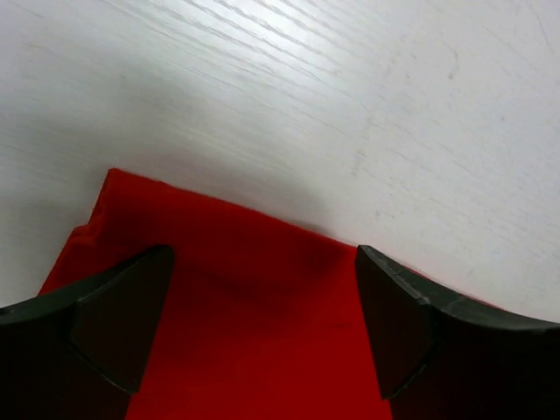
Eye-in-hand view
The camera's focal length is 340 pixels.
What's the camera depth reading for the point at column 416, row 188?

17.5 cm

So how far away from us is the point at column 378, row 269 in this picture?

11.6 cm

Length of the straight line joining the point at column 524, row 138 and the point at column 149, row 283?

20.0 cm

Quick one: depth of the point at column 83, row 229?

13.6 cm

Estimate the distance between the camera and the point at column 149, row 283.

12.6 cm

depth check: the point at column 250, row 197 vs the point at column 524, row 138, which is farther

the point at column 524, row 138

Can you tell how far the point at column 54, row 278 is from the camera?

13.7 cm

